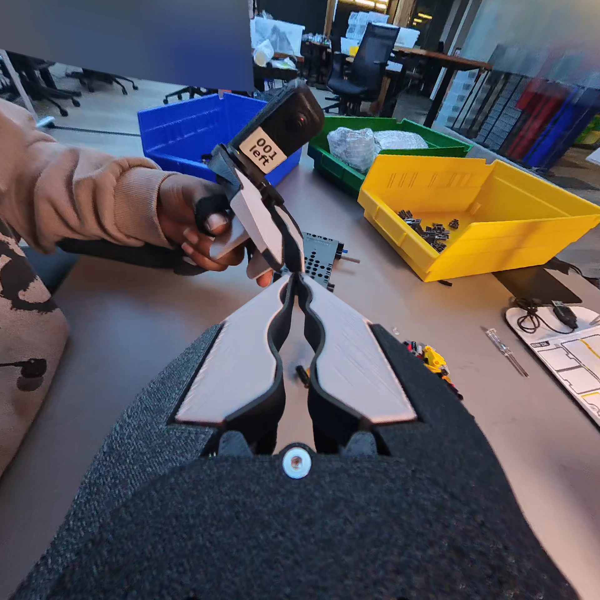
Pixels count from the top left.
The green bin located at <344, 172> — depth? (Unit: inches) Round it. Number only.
20
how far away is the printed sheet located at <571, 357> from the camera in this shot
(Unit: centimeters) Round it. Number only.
29
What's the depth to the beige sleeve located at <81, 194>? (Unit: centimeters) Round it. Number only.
25
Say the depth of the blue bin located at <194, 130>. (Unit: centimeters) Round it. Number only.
51
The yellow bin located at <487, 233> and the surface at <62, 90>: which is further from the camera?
surface at <62, 90>
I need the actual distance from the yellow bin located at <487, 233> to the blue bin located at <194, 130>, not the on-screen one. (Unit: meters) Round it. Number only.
0.55
